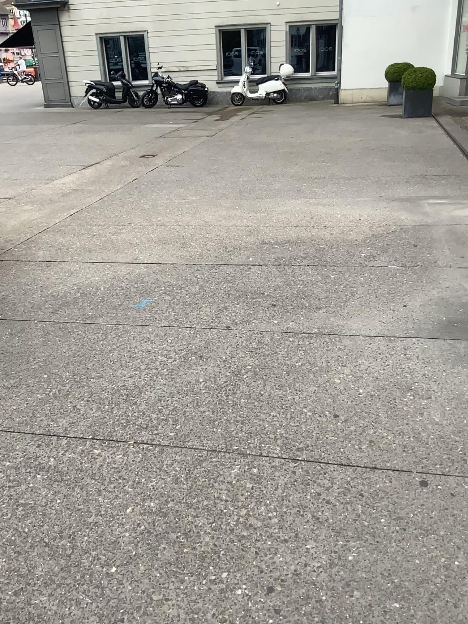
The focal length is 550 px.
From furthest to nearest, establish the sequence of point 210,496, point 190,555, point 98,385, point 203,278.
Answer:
1. point 203,278
2. point 98,385
3. point 210,496
4. point 190,555

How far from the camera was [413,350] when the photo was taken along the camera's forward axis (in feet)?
9.81

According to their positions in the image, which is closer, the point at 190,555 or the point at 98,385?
the point at 190,555

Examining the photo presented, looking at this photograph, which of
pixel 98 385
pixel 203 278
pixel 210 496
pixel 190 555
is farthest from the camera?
pixel 203 278

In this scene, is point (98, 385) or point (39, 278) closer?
point (98, 385)

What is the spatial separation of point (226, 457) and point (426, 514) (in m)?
0.80

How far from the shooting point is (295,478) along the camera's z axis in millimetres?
2172

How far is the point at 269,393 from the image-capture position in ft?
8.91

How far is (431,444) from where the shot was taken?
7.49ft

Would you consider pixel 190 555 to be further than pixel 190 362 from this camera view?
No

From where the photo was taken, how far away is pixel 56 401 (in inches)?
109

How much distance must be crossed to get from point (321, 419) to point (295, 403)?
17 cm

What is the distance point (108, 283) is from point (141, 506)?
7.94ft

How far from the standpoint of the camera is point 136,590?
1.76m

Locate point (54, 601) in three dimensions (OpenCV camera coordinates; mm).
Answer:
(-569, 917, 1747)

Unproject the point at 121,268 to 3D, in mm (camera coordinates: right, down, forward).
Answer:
(-934, -365, 4502)

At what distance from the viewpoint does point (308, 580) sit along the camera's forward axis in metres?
1.76

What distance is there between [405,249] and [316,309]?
51.6 inches

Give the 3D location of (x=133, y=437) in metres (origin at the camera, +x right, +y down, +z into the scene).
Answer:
(-0.45, 0.56, 2.46)

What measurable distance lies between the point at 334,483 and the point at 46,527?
109 centimetres

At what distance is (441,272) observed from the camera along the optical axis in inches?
155

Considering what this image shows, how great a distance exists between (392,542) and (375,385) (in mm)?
953

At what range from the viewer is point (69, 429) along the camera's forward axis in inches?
100
